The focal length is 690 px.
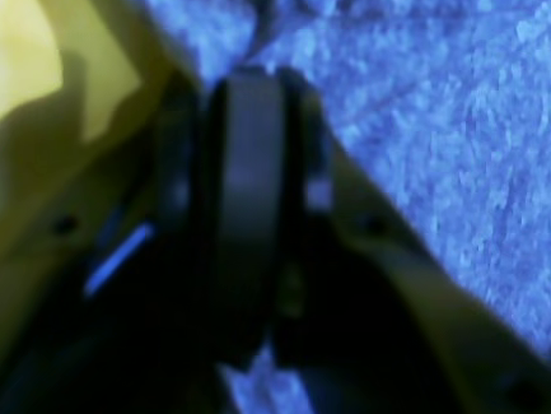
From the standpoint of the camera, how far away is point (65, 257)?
8.1 cm

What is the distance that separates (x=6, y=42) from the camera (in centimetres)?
11.4

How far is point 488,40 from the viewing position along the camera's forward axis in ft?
0.580

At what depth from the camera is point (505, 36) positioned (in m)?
0.181

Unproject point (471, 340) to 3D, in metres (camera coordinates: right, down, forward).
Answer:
(0.020, 0.013, 0.073)

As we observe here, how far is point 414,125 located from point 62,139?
83 millimetres

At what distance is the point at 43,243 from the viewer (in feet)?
0.276

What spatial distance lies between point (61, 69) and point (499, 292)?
5.48 inches

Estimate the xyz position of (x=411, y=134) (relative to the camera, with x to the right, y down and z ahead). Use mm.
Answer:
(32, -18, 166)

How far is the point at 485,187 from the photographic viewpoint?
189mm

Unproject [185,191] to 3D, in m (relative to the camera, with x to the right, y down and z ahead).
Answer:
(-0.013, -0.002, 0.097)

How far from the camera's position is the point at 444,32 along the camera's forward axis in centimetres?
16.4

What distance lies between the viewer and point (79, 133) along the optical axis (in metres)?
0.124

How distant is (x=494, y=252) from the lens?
0.198 metres

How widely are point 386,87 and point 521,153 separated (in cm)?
6.1
